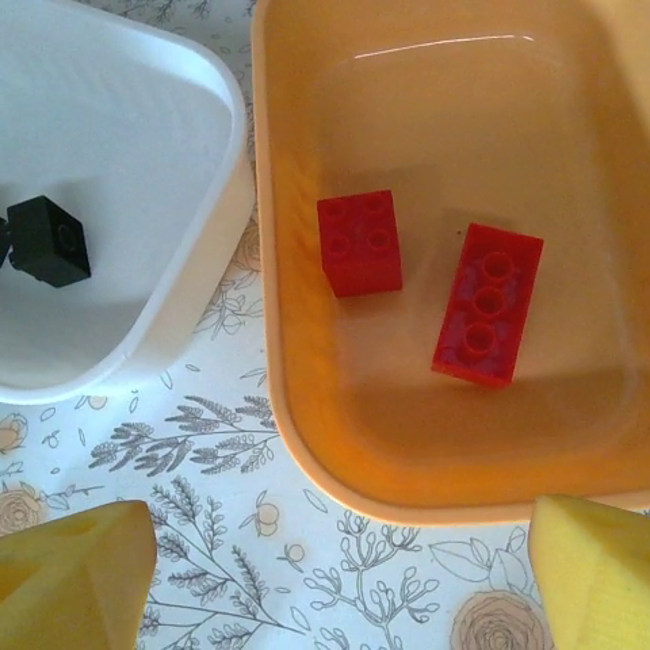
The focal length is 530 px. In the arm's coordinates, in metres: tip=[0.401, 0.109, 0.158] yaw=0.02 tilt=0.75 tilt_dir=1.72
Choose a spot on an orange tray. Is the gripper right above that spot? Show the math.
Orange tray: pixel (440, 508)
Spot straight below the gripper: (368, 509)
Gap right in the image ≈ 0.023 m
Gap up in the image ≈ 0.001 m
Image right, in the arm's axes = (cos(yaw), sin(yaw)) = (cos(0.02), sin(0.02)) = (1.000, 0.020)
Image up, in the arm's axes = (-sin(yaw), cos(yaw)) = (-0.020, 1.000)
Move = gap right × image right + gap up × image up = 0.023 × (1.000, 0.020) + 0.001 × (-0.020, 1.000) = (0.023, 0.001) m
Target = tip + move = (0.401, 0.109) + (0.023, 0.001) = (0.424, 0.110) m
Length of the move = √(0.023² + 0.001²) = 0.023 m
Lined up (within 0.02 m)? 0.023 ≥ 0.02, so no
